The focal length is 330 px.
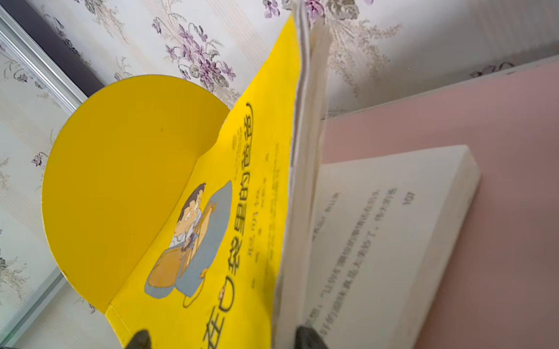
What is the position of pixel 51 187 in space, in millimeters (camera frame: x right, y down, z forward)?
(-167, 9, 215)

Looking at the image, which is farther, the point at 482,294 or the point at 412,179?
the point at 412,179

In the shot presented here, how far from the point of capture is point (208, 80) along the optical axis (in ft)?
1.536

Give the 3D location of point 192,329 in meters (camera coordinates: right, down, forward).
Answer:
(-0.038, 0.061, 0.138)

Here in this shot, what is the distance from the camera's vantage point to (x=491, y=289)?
0.120 metres

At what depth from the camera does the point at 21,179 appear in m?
0.564

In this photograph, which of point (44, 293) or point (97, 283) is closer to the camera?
point (97, 283)

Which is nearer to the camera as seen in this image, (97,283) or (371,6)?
(97,283)

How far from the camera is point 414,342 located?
120 mm

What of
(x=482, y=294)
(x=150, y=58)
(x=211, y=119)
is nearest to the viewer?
(x=482, y=294)

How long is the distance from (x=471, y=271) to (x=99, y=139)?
0.241m

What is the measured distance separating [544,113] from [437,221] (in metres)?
0.067

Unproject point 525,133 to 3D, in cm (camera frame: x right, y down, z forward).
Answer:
(9.7, -1.6, 15.3)

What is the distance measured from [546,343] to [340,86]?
0.281m

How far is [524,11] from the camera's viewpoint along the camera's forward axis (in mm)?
236

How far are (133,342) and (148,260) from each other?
175 mm

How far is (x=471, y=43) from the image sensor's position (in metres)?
0.265

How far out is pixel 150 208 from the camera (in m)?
0.264

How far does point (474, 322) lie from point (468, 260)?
0.85 inches

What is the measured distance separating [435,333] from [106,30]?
23.24 inches

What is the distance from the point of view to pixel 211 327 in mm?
125

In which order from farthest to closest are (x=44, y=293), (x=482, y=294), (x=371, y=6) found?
(x=44, y=293) > (x=371, y=6) > (x=482, y=294)

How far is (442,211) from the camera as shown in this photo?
0.136m
